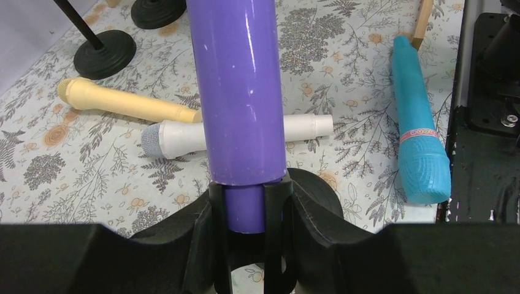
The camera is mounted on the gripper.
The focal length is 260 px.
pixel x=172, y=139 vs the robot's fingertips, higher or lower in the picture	Higher.
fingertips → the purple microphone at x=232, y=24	8.4 cm.
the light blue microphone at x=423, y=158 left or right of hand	Right.
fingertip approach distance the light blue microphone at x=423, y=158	7.3 cm.
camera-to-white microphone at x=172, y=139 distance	31.4 cm.
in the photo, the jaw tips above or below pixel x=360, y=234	Above.
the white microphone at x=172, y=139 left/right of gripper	Left.
